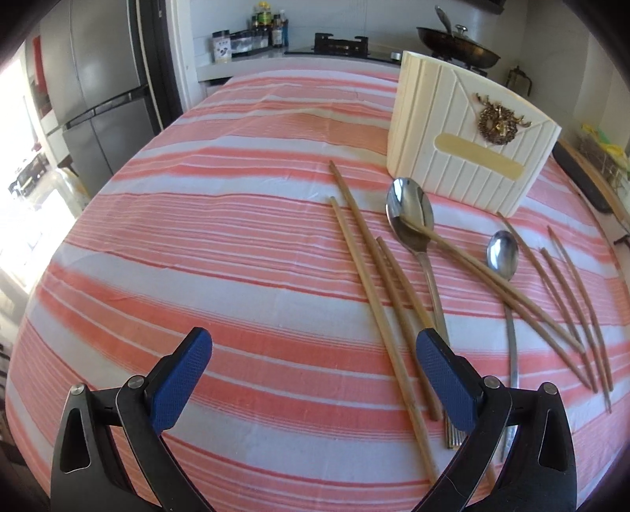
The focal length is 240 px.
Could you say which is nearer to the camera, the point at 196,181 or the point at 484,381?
the point at 484,381

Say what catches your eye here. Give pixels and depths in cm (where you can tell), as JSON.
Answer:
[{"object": "fridge", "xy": [98, 86]}, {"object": "cream ribbed utensil holder", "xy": [464, 141], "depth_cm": 16.0}, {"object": "pink striped tablecloth", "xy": [197, 235], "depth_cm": 17.8}, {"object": "smaller spoon", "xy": [502, 251], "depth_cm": 15.4}, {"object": "large steel spoon", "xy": [411, 212], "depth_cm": 17.7}]

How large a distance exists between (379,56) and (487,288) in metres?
0.78

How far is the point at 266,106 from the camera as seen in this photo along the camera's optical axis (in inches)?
13.63

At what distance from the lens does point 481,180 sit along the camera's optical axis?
7.15 inches

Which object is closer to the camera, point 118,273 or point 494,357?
point 494,357

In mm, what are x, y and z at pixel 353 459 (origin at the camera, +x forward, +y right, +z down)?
(93, 21, 102)

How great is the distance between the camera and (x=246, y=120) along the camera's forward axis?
12.10 inches

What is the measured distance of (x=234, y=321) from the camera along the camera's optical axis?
0.14m

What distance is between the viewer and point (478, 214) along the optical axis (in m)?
0.20

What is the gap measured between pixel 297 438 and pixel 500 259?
19.3 cm

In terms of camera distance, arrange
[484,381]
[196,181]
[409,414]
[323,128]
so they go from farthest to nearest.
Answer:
[323,128] → [196,181] → [409,414] → [484,381]

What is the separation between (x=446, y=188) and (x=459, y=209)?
2.4 cm

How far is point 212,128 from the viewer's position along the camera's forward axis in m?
0.30

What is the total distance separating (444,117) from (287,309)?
7.49 inches

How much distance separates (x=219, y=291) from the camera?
0.15 metres

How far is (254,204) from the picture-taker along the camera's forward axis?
7.75 inches

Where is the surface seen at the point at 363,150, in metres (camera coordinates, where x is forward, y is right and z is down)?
(0.255, 0.058, -0.126)
